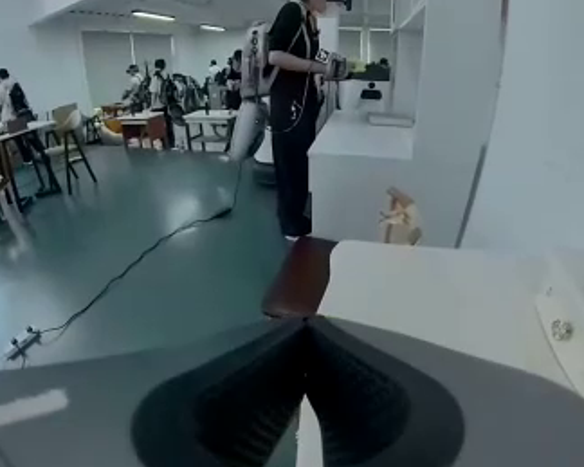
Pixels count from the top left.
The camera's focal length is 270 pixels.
**What distance is there between point [78, 193] and the person at [296, 98]? A rough figure will do.**
2.8 m

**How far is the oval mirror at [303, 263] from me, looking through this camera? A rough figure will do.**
can't see any oval mirror

**How far is point [244, 302] to point [76, 197]? A rough figure will do.**
2.5 m

